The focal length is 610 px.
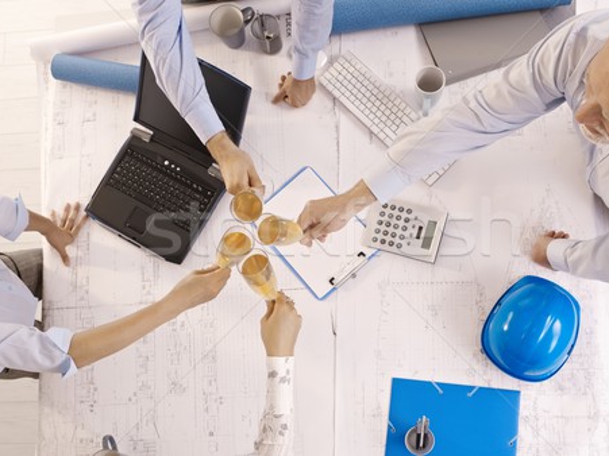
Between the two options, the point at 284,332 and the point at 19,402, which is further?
the point at 19,402

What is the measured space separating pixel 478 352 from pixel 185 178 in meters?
0.71

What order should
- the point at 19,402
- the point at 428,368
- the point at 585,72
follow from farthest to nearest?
the point at 19,402, the point at 428,368, the point at 585,72

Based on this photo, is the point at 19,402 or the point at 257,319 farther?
the point at 19,402

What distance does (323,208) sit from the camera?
124cm

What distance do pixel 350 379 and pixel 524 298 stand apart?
382 mm

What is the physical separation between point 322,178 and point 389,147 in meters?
0.17

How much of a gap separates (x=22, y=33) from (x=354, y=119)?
61.5 inches

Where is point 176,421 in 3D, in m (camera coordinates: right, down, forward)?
(-0.26, 0.40, 1.26)

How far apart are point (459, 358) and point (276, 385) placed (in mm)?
392

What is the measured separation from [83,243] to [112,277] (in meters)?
0.11

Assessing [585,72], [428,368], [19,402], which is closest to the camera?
[585,72]

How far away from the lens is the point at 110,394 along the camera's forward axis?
130 cm

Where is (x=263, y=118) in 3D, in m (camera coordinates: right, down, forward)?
(-0.09, -0.25, 1.38)

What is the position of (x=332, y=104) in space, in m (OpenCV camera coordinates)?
(0.06, -0.28, 1.37)

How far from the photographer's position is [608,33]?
99 centimetres

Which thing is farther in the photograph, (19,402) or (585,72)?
(19,402)

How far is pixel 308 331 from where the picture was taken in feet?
4.14

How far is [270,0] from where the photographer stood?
1.41m

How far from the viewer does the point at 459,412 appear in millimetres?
1193

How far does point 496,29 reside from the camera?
1.34 metres

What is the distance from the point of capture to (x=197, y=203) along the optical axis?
131 cm

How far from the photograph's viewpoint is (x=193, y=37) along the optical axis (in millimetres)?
1448
